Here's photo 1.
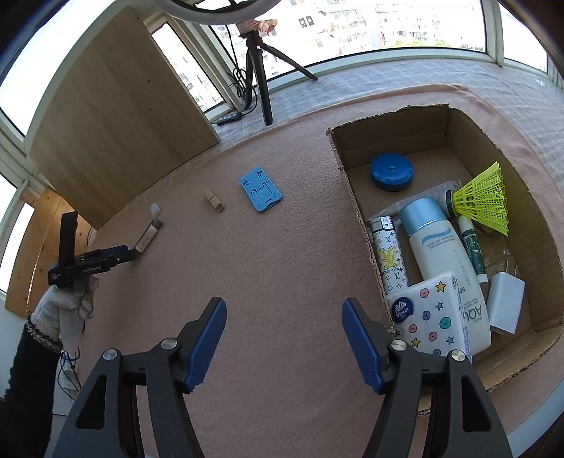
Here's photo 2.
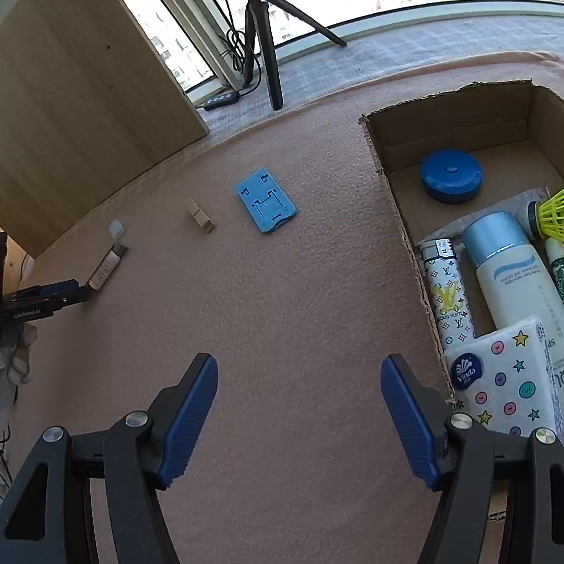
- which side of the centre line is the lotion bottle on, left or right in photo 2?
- right
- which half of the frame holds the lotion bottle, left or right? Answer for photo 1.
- right
